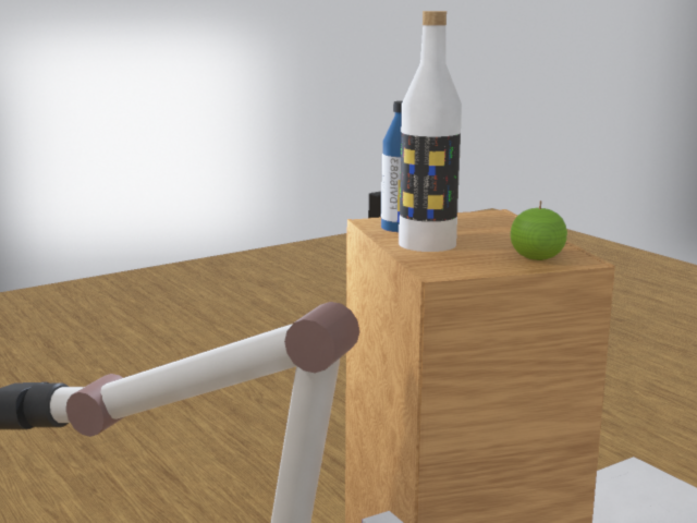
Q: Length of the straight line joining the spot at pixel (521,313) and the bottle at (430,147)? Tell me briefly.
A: Somewhere around 23 centimetres.
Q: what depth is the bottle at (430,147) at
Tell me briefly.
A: Roughly 123 centimetres.
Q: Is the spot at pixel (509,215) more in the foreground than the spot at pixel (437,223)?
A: no
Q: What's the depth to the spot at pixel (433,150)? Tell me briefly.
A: Approximately 123 centimetres.
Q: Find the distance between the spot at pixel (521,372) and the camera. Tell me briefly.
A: Somewhere near 121 centimetres.
